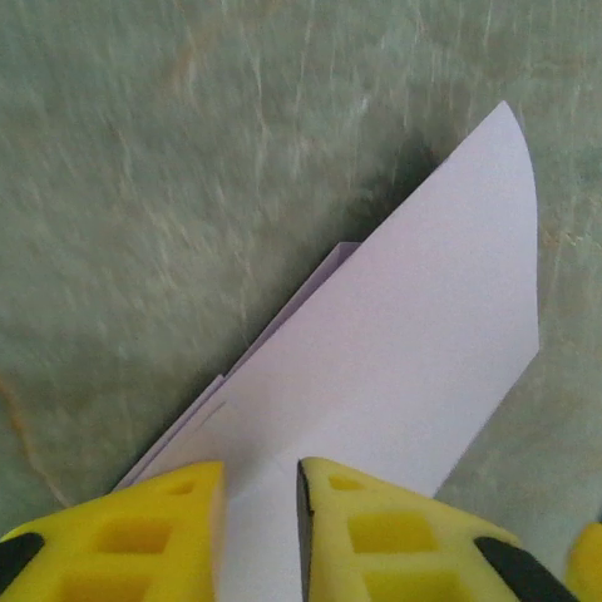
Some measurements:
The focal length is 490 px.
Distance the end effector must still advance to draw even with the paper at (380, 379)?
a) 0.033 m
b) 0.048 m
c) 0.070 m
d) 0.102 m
a)
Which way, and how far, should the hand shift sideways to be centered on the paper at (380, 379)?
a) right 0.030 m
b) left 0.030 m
a)
